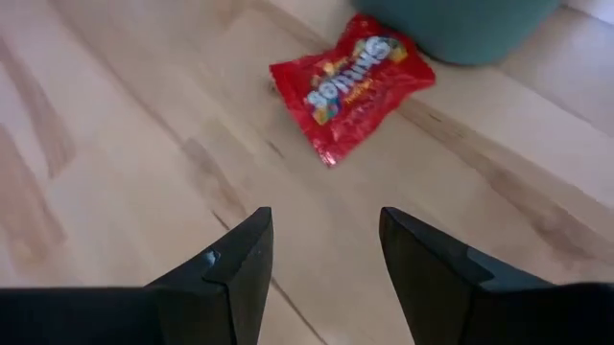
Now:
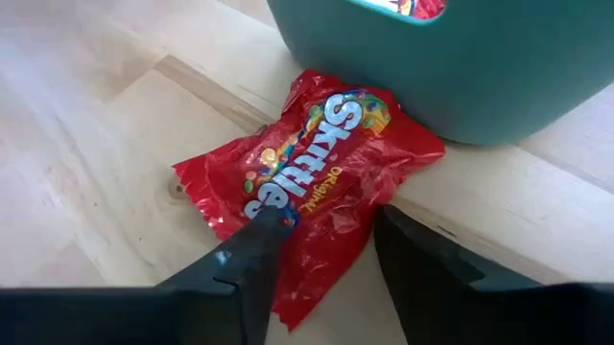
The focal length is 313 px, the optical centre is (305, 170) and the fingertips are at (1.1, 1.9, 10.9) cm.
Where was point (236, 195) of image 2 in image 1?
[304, 88]
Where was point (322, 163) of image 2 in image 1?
[361, 76]
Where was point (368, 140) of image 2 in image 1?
[391, 67]
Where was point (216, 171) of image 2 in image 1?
[292, 72]
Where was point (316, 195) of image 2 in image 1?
[354, 94]
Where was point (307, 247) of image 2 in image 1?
[343, 125]
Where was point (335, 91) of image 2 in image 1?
[374, 34]
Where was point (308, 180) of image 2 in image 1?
[351, 84]
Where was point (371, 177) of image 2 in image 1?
[389, 89]
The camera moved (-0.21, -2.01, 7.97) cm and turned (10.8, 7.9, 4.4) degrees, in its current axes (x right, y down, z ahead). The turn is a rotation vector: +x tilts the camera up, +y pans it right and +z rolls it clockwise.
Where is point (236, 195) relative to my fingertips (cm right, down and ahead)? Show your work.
Match in image 1: (304, 88)
Lens distortion: small
Without the rotation = (304, 88) rotated by (-10.8, -7.9, -4.4) degrees = (257, 150)
Shift in y = 150 - 195 = -45 px
Pixels from centre = 150 - 170 = -20 px
Depth = (focal length * move down - pixels from centre * move ahead) / shift = (313 * (-2.01) - (-20) * 7.97) / (-45) = (-629.13 - (-159.4)) / (-45) = -469.73 / (-45) = 10.4 cm
Right of the camera = (x - centre x) * depth / focal length = (236 - 305) * 10.4 / 313 = -2.3 cm
Down from the camera = (y - centre y) * depth / focal length = (195 - 170) * 10.4 / 313 = 0.8 cm
Offset = (right, down, depth) - fingertips = (-2.3, 0.8, 10.4) - (1.1, 1.9, 10.9) = (-3.4, -1.1, -0.5) cm
Between the fingers? maybe
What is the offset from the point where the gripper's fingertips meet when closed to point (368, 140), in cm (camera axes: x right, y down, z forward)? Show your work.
Match in image 1: (391, 67)
Lens distortion: small
Without the rotation = (391, 67) rotated by (-10.8, -7.9, -4.4) degrees = (338, 127)
Shift in x = 338 - 368 = -30 px
Pixels from centre = 338 - 305 = 33 px
Depth = (focal length * move right - pixels from centre * move ahead) / shift = (313 * (-0.21) - 33 * 7.97) / (-30) = (-65.73 - 263.01) / (-30) = -328.74 / (-30) = 11.0 cm
Right of the camera = (x - centre x) * depth / focal length = (368 - 305) * 11.0 / 313 = 2.2 cm
Down from the camera = (y - centre y) * depth / focal length = (140 - 170) * 11.0 / 313 = -1.1 cm
Offset = (right, down, depth) - fingertips = (2.2, -1.1, 11.0) - (1.1, 1.9, 10.9) = (1.1, -3.0, 0.1) cm
Between the fingers? no
